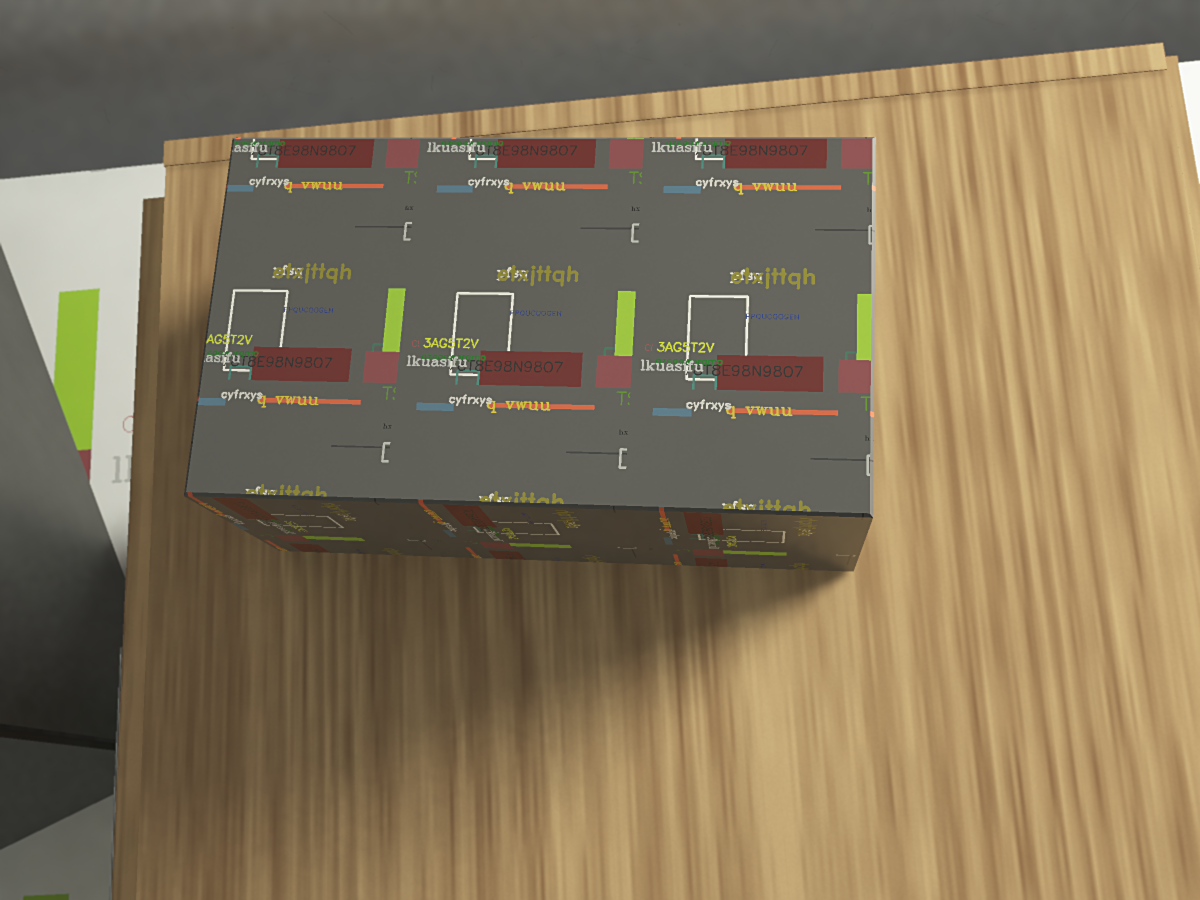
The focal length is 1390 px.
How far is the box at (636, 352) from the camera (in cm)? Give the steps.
Actual span ≈ 15.6 cm
Edge pixels: (204, 350), (873, 354)
Span in pixels = √((873 - 204)² + (354 - 350)²) = 669 px
Distance = focal length · actual span / span in pixels = 1390 · 15.6 / 669 = 32.4 cm
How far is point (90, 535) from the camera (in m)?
0.731
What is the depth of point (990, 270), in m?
0.384
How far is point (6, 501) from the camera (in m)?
0.648
